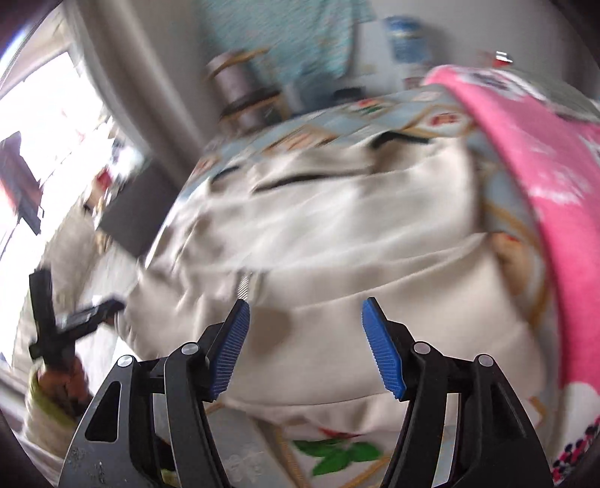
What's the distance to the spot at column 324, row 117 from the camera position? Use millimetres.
467 mm
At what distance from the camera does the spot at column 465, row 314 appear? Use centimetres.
14.2 cm
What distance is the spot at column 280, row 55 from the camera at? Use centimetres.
136.2 cm
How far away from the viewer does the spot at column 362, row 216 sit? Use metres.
0.221 m
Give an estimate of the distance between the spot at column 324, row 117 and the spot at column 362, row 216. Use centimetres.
36.3 cm
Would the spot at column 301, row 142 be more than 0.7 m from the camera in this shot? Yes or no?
no
